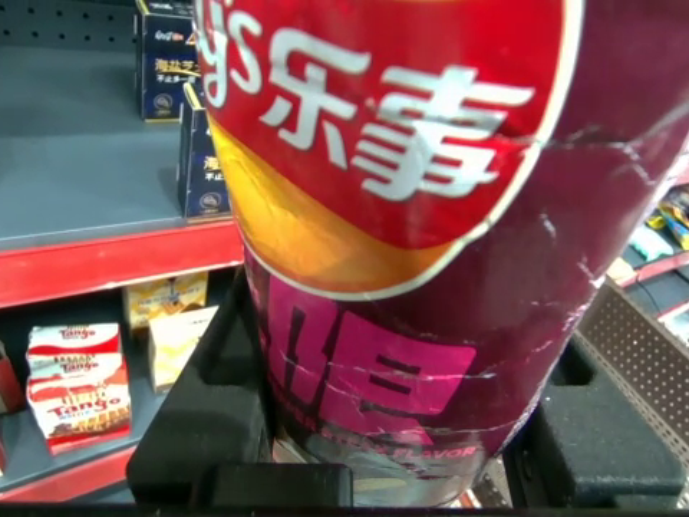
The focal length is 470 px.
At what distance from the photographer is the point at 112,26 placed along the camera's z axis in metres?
0.518

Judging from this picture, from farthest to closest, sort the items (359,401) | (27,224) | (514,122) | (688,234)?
(688,234) > (27,224) > (359,401) > (514,122)

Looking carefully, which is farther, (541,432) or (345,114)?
(541,432)

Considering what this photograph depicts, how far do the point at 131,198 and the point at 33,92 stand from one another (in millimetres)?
153

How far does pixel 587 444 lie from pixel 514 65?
6.0 cm

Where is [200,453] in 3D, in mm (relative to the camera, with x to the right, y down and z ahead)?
(-22, 29, 70)

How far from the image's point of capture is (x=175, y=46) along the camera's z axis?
0.423 m

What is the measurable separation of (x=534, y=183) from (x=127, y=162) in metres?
0.424

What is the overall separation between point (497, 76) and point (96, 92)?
50.4 centimetres

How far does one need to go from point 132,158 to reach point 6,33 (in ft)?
0.738

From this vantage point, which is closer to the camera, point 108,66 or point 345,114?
point 345,114

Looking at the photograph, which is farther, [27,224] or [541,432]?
[27,224]

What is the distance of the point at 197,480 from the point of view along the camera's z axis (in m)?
0.067

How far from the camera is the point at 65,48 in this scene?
50.4 cm

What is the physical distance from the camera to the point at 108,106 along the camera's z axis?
0.443m

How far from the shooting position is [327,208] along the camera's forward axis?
0.169 ft

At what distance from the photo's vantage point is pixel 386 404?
6.8cm

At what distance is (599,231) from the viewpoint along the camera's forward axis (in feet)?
0.164

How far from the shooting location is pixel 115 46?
0.526 metres

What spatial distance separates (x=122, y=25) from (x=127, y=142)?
196 mm

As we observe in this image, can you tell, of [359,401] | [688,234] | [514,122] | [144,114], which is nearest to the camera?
[514,122]

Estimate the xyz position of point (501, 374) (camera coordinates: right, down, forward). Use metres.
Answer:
(0.021, 0.016, 0.064)

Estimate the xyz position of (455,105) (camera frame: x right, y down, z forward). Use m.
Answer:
(0.010, -0.014, 0.041)
